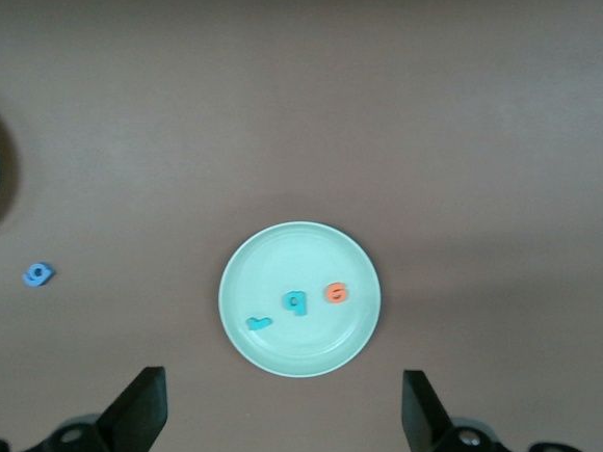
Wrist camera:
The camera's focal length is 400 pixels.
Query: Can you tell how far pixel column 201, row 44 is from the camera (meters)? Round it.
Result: About 0.49 m.
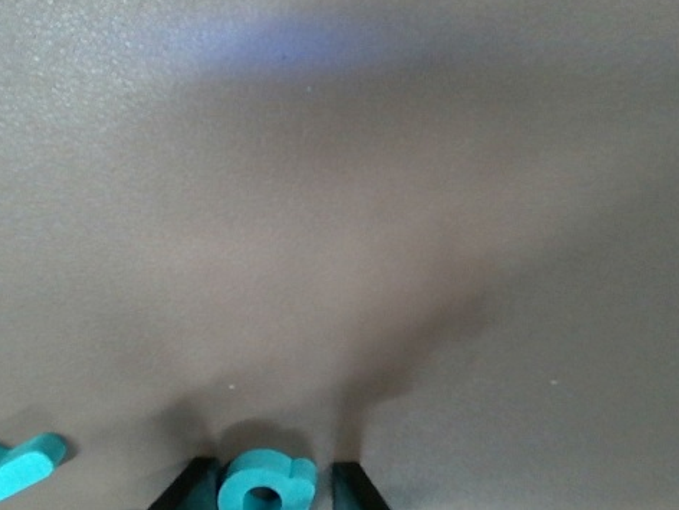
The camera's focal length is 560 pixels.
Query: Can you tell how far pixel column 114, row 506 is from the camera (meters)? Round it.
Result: About 0.15 m.
